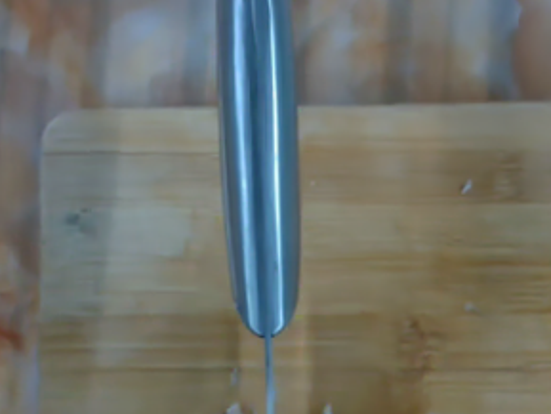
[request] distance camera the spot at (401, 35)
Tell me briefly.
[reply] From the lens, the spot at (401, 35) is about 34.3 cm away.
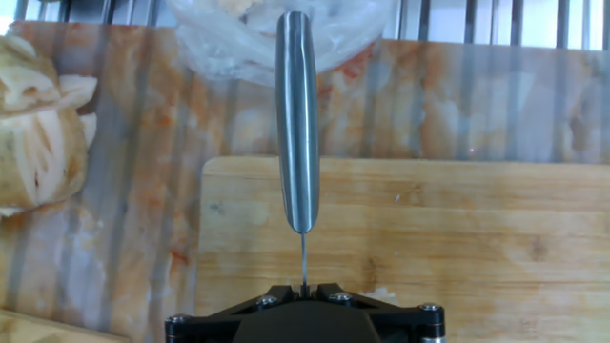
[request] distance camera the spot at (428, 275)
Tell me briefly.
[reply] From the lens, the spot at (428, 275) is about 33.6 cm away.
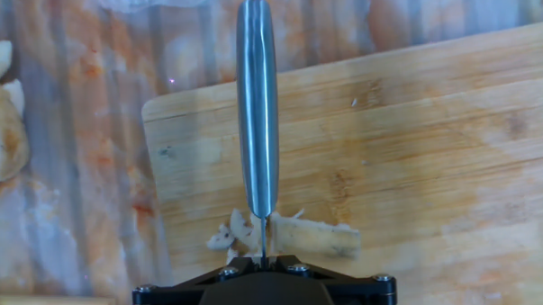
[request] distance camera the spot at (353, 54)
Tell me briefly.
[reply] From the lens, the spot at (353, 54) is about 31.1 cm away.
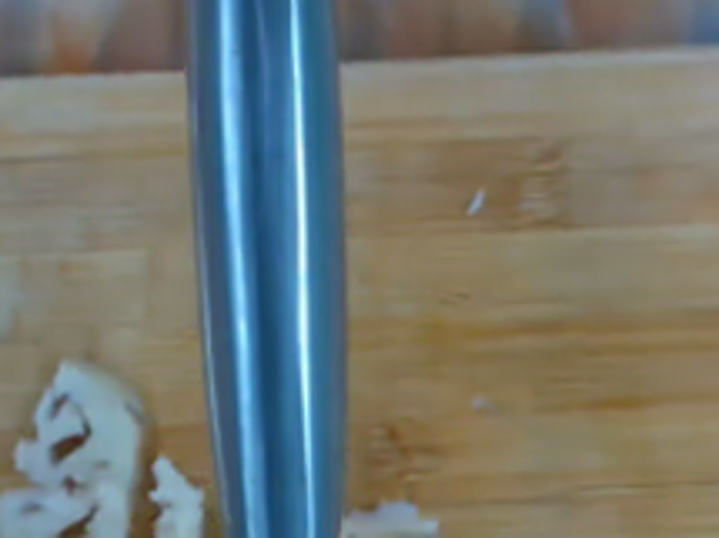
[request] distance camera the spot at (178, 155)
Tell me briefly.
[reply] From the lens, the spot at (178, 155) is about 33.7 cm away.
